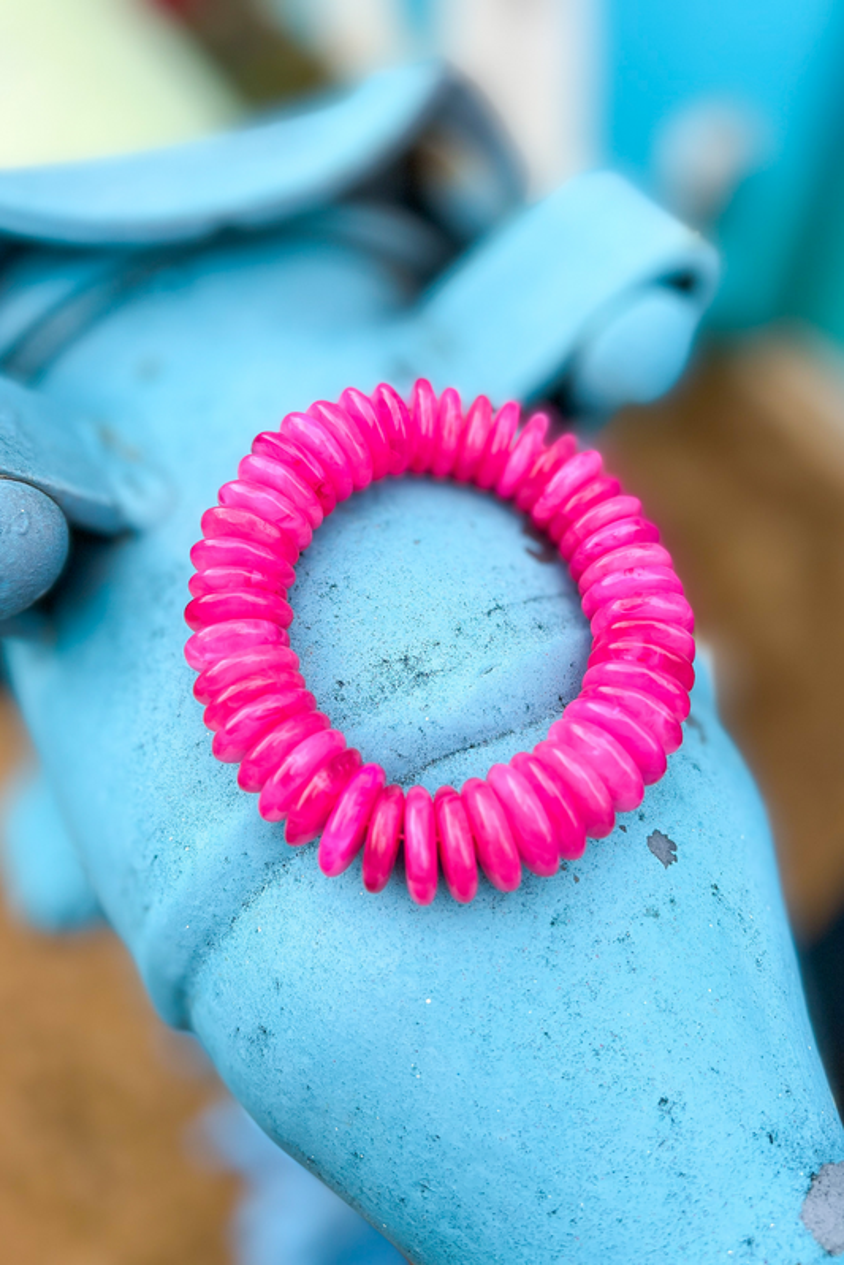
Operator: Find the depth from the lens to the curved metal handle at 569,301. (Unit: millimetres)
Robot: About 198 mm from the camera.
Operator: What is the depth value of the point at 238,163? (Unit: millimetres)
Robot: Approximately 222 mm.
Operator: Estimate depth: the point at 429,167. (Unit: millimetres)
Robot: Roughly 264 mm.
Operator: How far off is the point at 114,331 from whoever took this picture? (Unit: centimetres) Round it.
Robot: It's about 21 cm away.
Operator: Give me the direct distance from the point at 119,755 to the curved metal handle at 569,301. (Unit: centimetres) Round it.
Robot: Estimated: 10 cm.
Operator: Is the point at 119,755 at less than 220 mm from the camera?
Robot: Yes.
